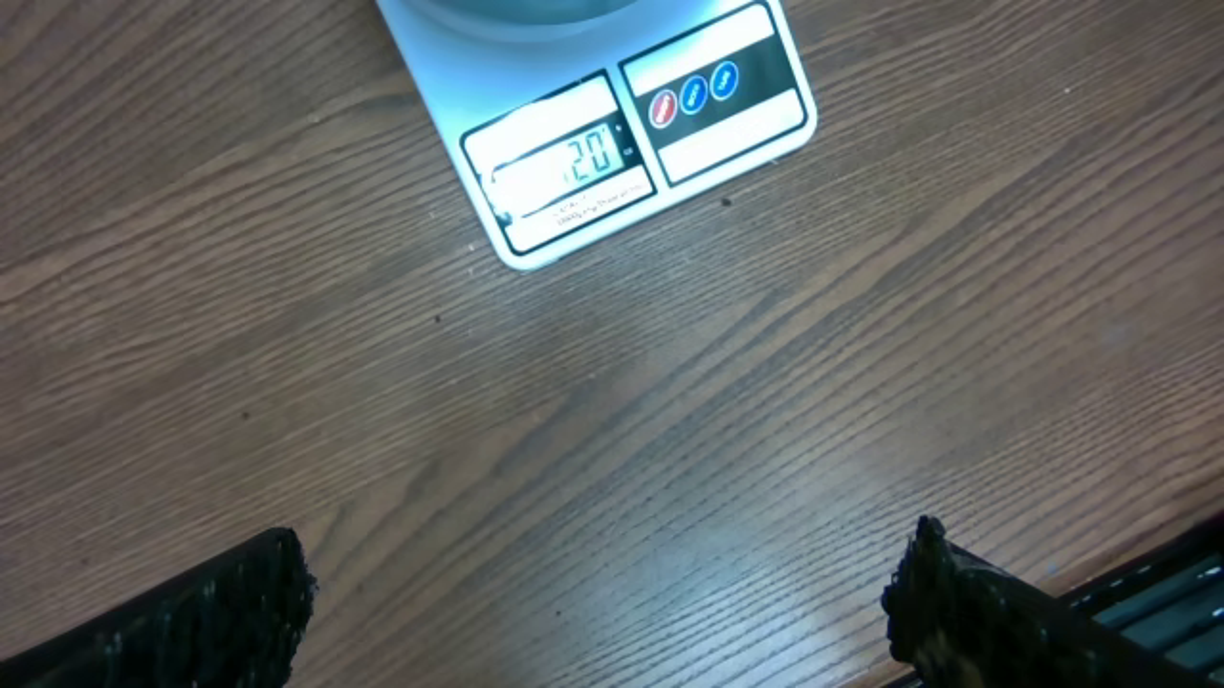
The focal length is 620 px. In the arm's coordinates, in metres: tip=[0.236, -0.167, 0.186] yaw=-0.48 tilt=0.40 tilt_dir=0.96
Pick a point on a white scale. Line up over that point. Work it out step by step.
White scale: pixel (601, 117)
Spot straight below the gripper: (588, 393)
Offset right in the picture ~ 0.004 m
Offset up in the picture ~ 0.120 m
Picture right, in the arm's axes = (cos(yaw), sin(yaw)) = (cos(-0.48), sin(-0.48)) = (0.887, -0.462)
Picture up, in the arm's axes = (-sin(yaw), cos(yaw)) = (0.462, 0.887)
Move = offset right * picture right + offset up * picture up = 0.004 * (0.887, -0.462) + 0.120 * (0.462, 0.887) = (0.059, 0.105) m
Target = tip + move = (0.236, -0.167) + (0.059, 0.105) = (0.295, -0.062) m
Distance to move = sqrt(0.059**2 + 0.105**2) = 0.120 m
Lined up before moving (within 0.02 m)? 0.120 >= 0.02, so no
